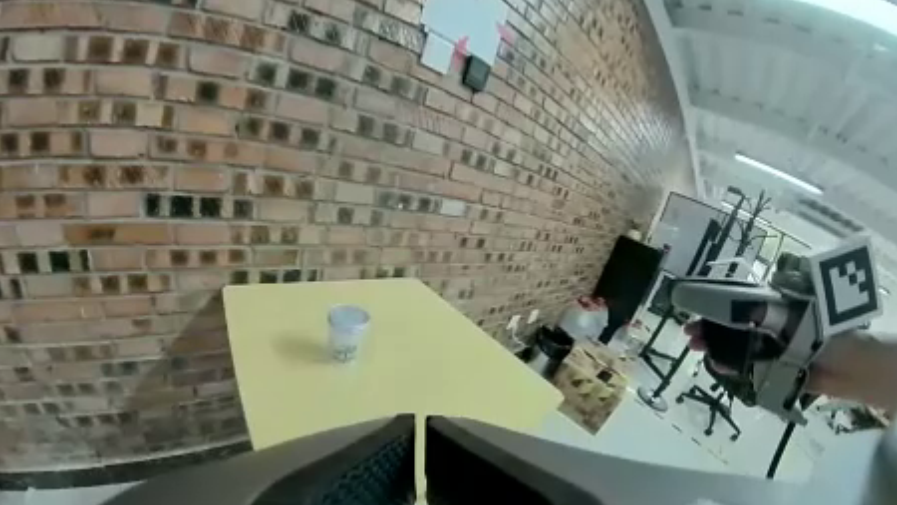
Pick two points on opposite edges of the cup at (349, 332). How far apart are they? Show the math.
Physical size ≈ 10.0 cm
Edge pixels: (349, 306), (349, 360)
Apparent size = 360 - 306 = 54 px
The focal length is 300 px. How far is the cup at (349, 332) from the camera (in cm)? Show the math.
Distance = focal length * physical size / apparent size = 300 * 10.0 / 54 = 55.6 cm
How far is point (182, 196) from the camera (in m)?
0.530
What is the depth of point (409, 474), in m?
0.099
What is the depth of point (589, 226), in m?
1.797
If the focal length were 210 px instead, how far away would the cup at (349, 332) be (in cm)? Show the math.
Distance = focal length * physical size / apparent size = 210 * 10.0 / 54 = 38.9 cm
